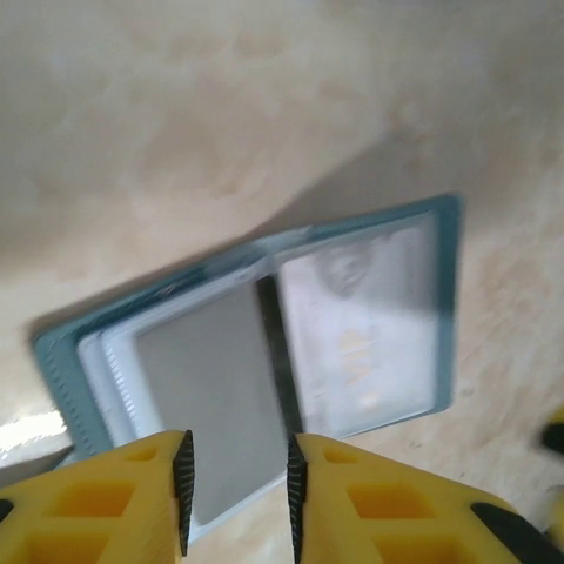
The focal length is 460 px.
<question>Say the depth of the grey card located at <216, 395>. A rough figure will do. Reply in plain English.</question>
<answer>About 16 centimetres.</answer>
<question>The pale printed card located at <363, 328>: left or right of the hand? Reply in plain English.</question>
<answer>I'm going with right.</answer>
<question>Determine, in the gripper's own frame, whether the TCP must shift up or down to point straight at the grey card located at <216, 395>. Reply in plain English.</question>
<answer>In the end effector's frame, the vertical direction toward the grey card located at <216, 395> is down.</answer>
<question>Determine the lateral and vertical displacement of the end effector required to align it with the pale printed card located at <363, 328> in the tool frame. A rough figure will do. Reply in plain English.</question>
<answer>You'd move 5 centimetres to the right and 2 centimetres down.</answer>
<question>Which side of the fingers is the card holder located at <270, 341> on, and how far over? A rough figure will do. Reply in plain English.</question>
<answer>1 centimetre right, approximately.</answer>
